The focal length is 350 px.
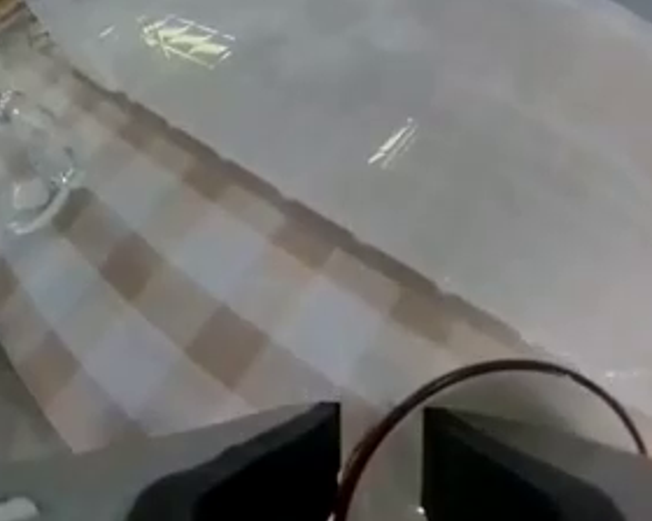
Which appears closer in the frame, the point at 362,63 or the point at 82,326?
the point at 82,326

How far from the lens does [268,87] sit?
236 mm

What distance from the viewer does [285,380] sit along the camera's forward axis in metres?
0.17

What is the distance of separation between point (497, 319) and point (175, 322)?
16.7 centimetres

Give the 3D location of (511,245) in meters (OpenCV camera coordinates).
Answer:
(0.105, -0.008, 0.182)

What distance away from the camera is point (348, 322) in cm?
17.5

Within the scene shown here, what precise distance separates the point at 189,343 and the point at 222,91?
17.3 cm

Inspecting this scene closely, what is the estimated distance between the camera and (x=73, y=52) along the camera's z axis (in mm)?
271

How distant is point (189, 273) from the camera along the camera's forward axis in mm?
189

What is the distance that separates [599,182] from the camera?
193mm

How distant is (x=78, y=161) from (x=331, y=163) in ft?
0.59

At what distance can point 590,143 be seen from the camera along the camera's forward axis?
0.673 feet

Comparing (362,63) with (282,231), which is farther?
(362,63)

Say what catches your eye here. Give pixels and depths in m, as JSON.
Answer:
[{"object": "checked cloth", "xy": [210, 282], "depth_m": 0.186}, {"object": "bin", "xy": [555, 117], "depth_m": 0.215}]

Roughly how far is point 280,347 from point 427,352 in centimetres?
7.2

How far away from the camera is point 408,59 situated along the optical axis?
0.24 meters

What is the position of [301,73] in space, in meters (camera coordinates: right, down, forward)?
(-0.021, -0.137, 0.239)
